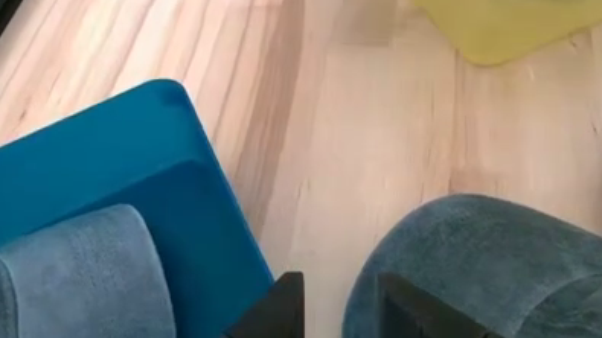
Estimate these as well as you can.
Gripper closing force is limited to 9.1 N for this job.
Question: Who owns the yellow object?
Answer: The photo can't show who owns the yellow object.

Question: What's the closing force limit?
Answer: 9.1 N

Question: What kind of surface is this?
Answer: Light wood with visible grain

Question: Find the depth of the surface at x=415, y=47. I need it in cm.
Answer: The depth is 37.6 cm.

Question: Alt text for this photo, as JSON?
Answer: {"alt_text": "Wrist camera view of gray cloths, one in a blue bin and one on a wooden surface, with a yellow object at the top edge"}

